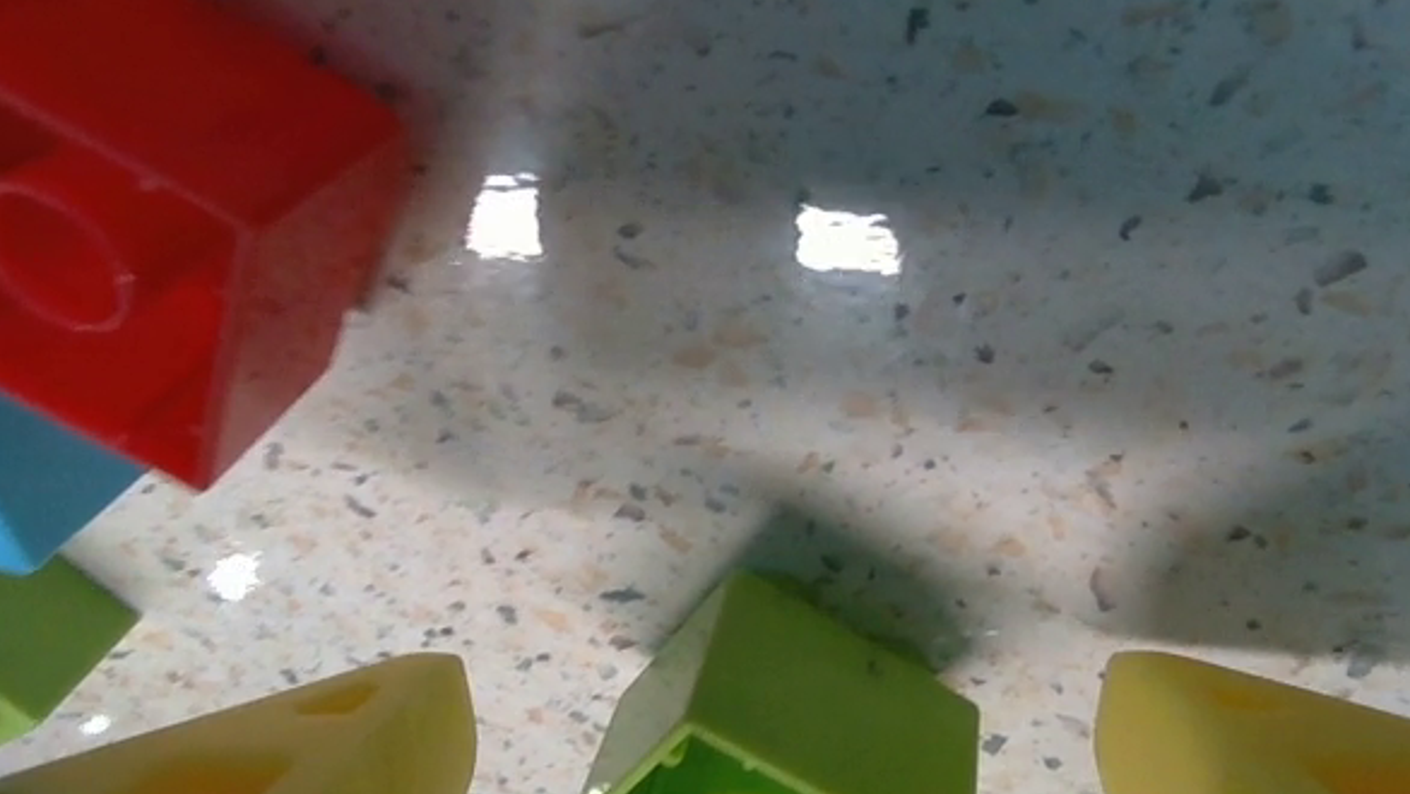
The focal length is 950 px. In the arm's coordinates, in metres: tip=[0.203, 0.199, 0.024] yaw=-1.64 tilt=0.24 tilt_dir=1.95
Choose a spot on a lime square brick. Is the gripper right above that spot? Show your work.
Lime square brick: at (802, 725)
Where the gripper would land: (782, 698)
Gap right in the image ≈ 0.002 m
Gap up in the image ≈ 0.000 m
Image right, in the arm's axes = (cos(yaw), sin(yaw)) = (cos(-1.64), sin(-1.64)) = (-0.069, -0.998)
Image up, in the arm's axes = (-sin(yaw), cos(yaw)) = (0.998, -0.069)
Move = gap right * image right + gap up * image up = 0.002 * (-0.069, -0.998) + 0.000 * (0.998, -0.069) = (0.000, -0.002) m
New position = tip + move = (0.203, 0.199) + (0.000, -0.002) = (0.203, 0.197) m
Length of the move = sqrt(0.000^2 + (-0.002)^2) = 0.002 m
Lined up (within 0.02 m)? 0.002 < 0.02, so yes
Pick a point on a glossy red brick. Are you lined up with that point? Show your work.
Glossy red brick: at (164, 220)
Where the gripper would land: (782, 698)
Gap right in the image ≈ -0.047 m
Gap up in the image ≈ 0.050 m
Image right, in the arm's axes = (cos(yaw), sin(yaw)) = (cos(-1.64), sin(-1.64)) = (-0.069, -0.998)
Image up, in the arm's axes = (-sin(yaw), cos(yaw)) = (0.998, -0.069)
Move = gap right * image right + gap up * image up = -0.047 * (-0.069, -0.998) + 0.050 * (0.998, -0.069) = (0.053, 0.043) m
New position = tip + move = (0.203, 0.199) + (0.053, 0.043) = (0.256, 0.242) m
Length of the move = sqrt(0.053^2 + 0.043^2) = 0.068 m
Lined up (within 0.02 m)? 0.068 >= 0.02, so no
